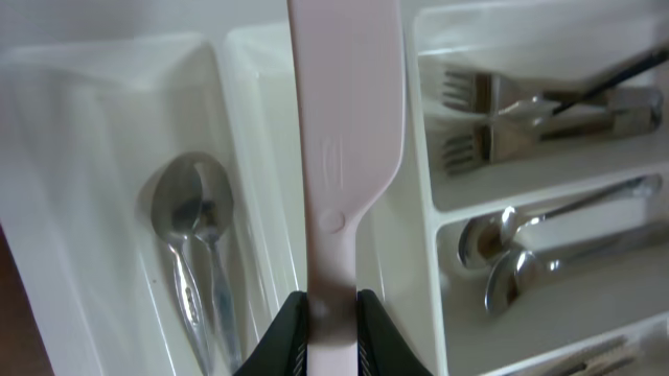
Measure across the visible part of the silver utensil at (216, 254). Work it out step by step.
Real span ≈ 10.5 cm
Edges: (210, 158), (221, 335)
Span in pixels = sqrt((221 - 210)^2 + (335 - 158)^2) = 177 px
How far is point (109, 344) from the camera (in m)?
0.166
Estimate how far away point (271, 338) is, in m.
0.067
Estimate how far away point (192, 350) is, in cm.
19.9
